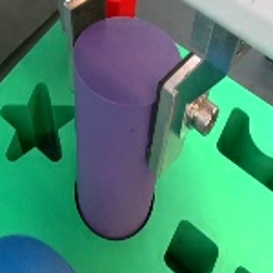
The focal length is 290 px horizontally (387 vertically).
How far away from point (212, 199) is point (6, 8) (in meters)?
0.242

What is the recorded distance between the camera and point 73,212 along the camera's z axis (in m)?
0.174

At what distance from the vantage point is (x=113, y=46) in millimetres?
138

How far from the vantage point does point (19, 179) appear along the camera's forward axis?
178 mm

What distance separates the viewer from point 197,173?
0.199 m

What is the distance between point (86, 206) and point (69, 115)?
6.6 cm

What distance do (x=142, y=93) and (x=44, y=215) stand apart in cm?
9.1

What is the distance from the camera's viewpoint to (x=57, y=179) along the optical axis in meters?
0.182

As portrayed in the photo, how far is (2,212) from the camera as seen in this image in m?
0.167

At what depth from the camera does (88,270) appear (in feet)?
0.521

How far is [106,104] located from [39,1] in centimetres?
23.7

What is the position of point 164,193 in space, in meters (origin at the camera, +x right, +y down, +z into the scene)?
(0.018, 0.028, 0.188)

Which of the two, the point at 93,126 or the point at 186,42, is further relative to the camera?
the point at 186,42

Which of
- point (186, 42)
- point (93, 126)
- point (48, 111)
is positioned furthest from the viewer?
point (186, 42)

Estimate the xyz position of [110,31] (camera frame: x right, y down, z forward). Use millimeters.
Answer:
(-13, -38, 144)

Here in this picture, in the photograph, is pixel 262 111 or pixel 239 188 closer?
pixel 239 188

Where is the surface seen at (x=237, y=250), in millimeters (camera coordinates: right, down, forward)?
(62, 53, 178)

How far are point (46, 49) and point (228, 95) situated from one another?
0.148 meters

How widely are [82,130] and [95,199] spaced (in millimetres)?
35

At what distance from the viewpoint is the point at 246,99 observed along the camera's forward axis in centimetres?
23.5

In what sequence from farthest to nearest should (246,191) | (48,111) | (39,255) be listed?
(48,111), (246,191), (39,255)

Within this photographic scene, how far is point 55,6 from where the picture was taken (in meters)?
0.328

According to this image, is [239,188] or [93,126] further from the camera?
[239,188]
